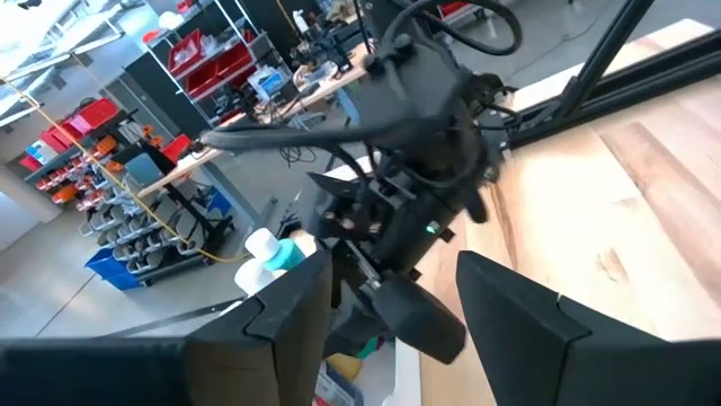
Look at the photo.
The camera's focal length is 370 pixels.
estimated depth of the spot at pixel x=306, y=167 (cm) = 344.3
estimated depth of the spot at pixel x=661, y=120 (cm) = 43.3
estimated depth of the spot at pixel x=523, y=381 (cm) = 7.1
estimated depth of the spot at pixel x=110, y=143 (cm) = 240.5
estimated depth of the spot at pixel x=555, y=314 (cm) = 6.6
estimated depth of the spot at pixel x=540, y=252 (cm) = 38.2
